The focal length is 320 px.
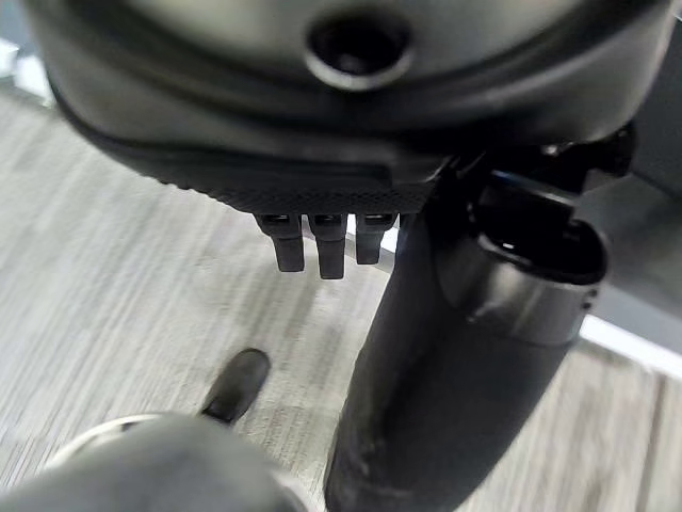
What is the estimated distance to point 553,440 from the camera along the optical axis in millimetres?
694

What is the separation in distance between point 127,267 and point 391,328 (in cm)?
62.8

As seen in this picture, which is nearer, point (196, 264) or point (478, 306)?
point (478, 306)

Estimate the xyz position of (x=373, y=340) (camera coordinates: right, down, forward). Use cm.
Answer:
(0.5, 1.9, 8.6)

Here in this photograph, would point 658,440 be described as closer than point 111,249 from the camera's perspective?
No

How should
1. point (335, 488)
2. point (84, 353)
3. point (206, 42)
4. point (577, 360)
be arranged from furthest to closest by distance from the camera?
point (577, 360) → point (84, 353) → point (335, 488) → point (206, 42)

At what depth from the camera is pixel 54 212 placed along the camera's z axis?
55.1 cm

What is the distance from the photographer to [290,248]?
0.490ft

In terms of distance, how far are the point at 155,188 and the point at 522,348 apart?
0.67 m

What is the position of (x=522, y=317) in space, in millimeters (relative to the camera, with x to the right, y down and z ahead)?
(31, 9, 60)

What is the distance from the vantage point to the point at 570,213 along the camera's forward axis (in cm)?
6.1

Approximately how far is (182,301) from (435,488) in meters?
0.58

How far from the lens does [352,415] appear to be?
0.314 feet

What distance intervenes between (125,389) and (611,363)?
98.0cm

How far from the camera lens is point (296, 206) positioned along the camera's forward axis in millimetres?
83

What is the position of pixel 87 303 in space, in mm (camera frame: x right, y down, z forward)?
(-444, 58, 543)

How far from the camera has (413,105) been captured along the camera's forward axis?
50 mm

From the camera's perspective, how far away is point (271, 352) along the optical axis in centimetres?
59.7

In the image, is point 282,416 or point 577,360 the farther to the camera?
point 577,360

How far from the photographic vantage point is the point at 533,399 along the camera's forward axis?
0.07 meters

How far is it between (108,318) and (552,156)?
2.195ft

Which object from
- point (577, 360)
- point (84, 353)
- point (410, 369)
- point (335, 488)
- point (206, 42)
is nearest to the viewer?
point (206, 42)
